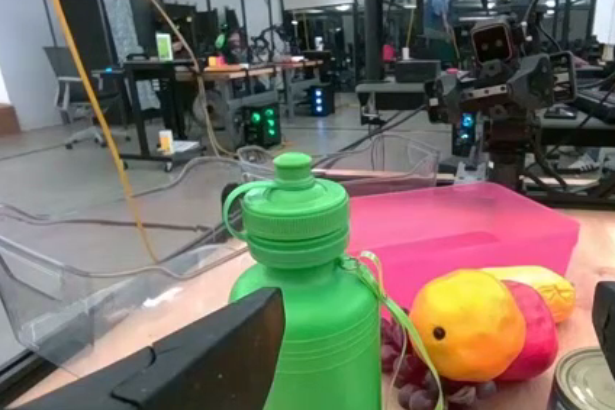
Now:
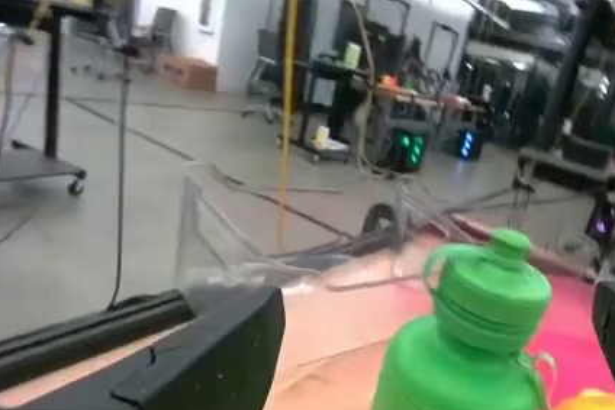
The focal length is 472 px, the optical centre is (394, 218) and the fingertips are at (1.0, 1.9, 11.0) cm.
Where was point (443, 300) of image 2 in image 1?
[251, 240]
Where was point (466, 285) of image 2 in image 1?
[265, 217]
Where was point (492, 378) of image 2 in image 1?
[324, 290]
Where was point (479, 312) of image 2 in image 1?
[286, 236]
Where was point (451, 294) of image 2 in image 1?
[255, 231]
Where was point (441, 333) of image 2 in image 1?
[268, 271]
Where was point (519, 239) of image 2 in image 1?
[298, 158]
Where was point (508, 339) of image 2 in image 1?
[323, 249]
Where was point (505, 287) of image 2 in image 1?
[302, 205]
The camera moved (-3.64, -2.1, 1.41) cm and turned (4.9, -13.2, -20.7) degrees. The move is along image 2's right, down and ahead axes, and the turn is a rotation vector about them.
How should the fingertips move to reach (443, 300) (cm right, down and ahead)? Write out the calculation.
Match in image 1: (251, 240)
Lens distortion: small
Corrected for the turn = (251, 240) rotated by (-4.9, 13.2, 20.7) degrees = (356, 247)
Shift in x = 356 - 443 = -87 px
Pixels from centre = 356 - 394 = -38 px
Depth = (focal length * move right - pixels from centre * move ahead) / shift = (472 * (-3.64) - (-38) * 1.41) / (-87) = (-1718.08 - (-53.58)) / (-87) = -1664.5 / (-87) = 19.1 cm
Right of the camera = (x - centre x) * depth / focal length = (443 - 394) * 19.1 / 472 = 2.0 cm
Down from the camera = (y - centre y) * depth / focal length = (300 - 218) * 19.1 / 472 = 3.3 cm
From the fingertips = (right, down, depth) - fingertips = (2.0, 3.3, 19.1) - (1.0, 1.9, 11.0) = (1.0, 1.4, 8.1) cm
If I closed now, would that point be between the fingertips? no
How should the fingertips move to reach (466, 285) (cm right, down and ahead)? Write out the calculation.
Match in image 1: (265, 217)
Lens distortion: small
Corrected for the turn = (265, 217) rotated by (-4.9, 13.2, 20.7) degrees = (376, 231)
Shift in x = 376 - 466 = -90 px
Pixels from centre = 376 - 394 = -18 px
Depth = (focal length * move right - pixels from centre * move ahead) / shift = (472 * (-3.64) - (-18) * 1.41) / (-90) = (-1718.08 - (-25.38)) / (-90) = -1692.7 / (-90) = 18.8 cm
Right of the camera = (x - centre x) * depth / focal length = (466 - 394) * 18.8 / 472 = 2.9 cm
Down from the camera = (y - centre y) * depth / focal length = (285 - 218) * 18.8 / 472 = 2.7 cm
From the fingertips = (right, down, depth) - fingertips = (2.9, 2.7, 18.8) - (1.0, 1.9, 11.0) = (1.9, 0.8, 7.8) cm
If I closed now, would that point be between the fingertips? no
